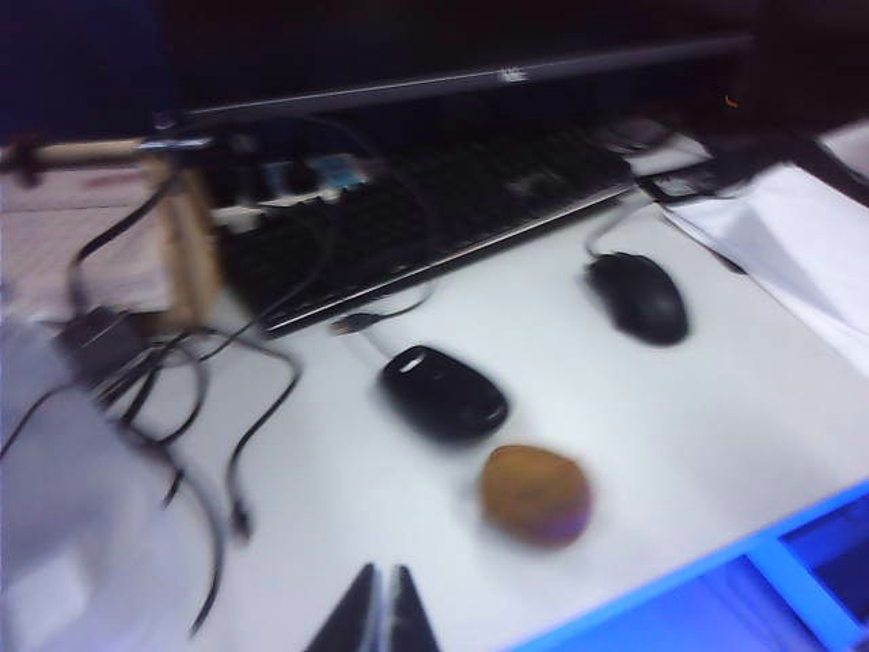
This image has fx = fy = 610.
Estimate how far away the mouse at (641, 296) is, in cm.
49.8
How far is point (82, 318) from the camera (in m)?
0.46
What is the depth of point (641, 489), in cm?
41.1
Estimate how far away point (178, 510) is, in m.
0.40
